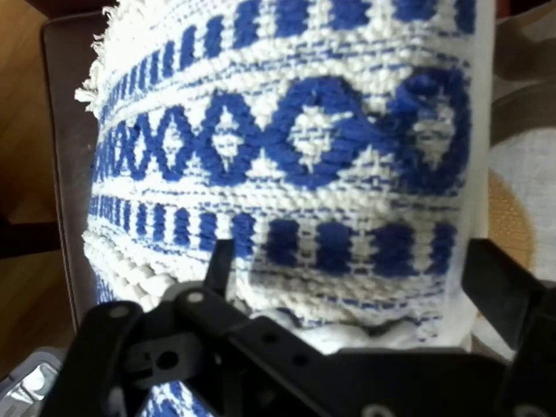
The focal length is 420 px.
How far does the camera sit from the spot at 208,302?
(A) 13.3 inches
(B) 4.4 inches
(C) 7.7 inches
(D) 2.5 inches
B
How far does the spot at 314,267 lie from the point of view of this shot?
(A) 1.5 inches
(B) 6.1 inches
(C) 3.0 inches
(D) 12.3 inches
B
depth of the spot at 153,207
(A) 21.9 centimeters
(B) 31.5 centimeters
A
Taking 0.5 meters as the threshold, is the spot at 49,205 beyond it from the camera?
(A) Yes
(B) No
A
